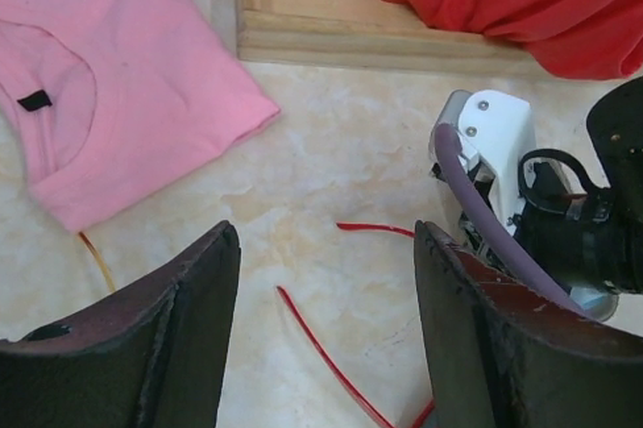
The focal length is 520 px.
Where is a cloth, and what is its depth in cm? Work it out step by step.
Pixel: (96, 36)
Edge pixels: (3, 111), (194, 6)
Apparent size = √((194 - 3)² + (111 - 6)²) = 218 px
Physical size ≈ 17.8 cm
Distance from the camera = focal length × physical size / apparent size = 520 × 17.8 / 218 = 42.5 cm
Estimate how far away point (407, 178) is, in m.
0.47
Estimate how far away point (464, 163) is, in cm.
27.3
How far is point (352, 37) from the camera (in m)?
0.47
